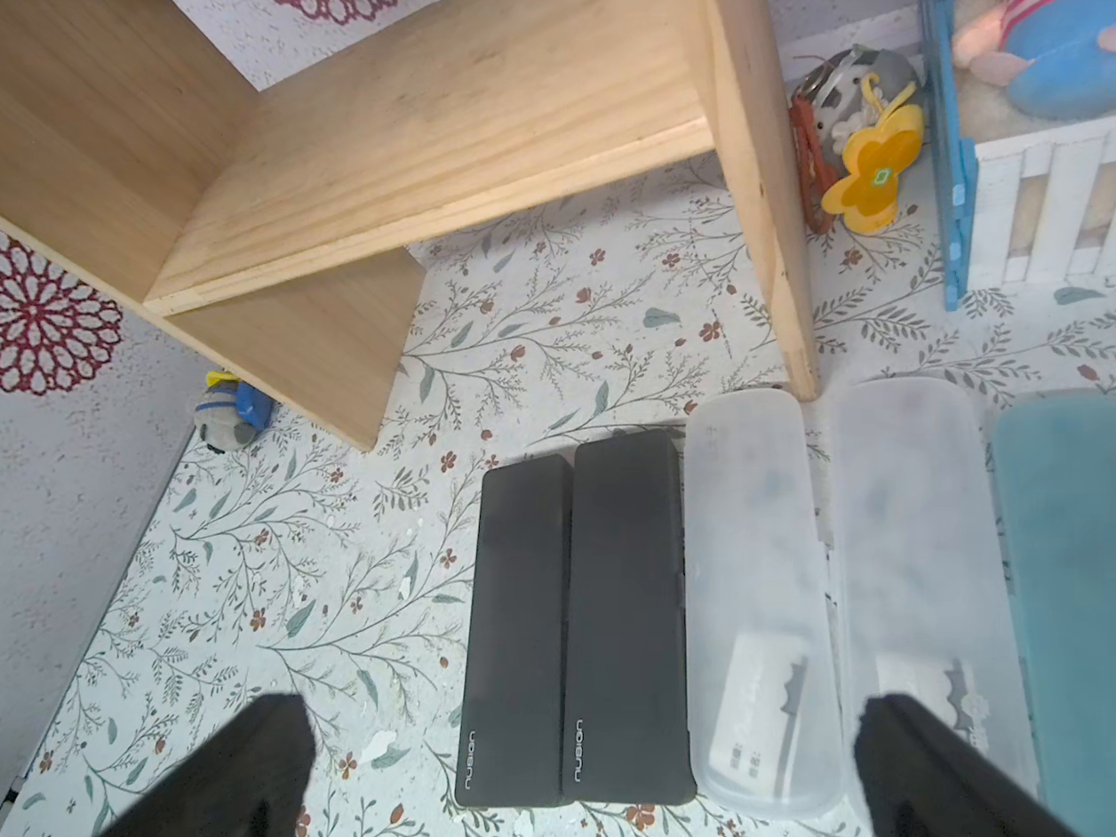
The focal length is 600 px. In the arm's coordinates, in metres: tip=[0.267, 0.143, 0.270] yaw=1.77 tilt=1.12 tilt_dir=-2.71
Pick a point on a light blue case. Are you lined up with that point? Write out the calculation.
Light blue case: at (1114, 606)
Going straight down, the gripper lands at: (819, 800)
Error right in the image ≈ 0.143 m
Error up in the image ≈ 0.067 m
Image right, in the arm's axes = (cos(yaw), sin(yaw)) = (cos(1.77), sin(1.77)) = (-0.198, 0.980)
Image up, in the arm's axes = (-sin(yaw), cos(yaw)) = (-0.980, -0.198)
Move = error right × image right + error up × image up = 0.143 × (-0.198, 0.980) + 0.067 × (-0.980, -0.198) = (-0.094, 0.127) m
New position = tip + move = (0.267, 0.143) + (-0.094, 0.127) = (0.173, 0.270) m
Distance to move = √((-0.094)² + 0.127²) = 0.158 m
Lined up (within 0.02 m)? 0.158 ≥ 0.02, so no
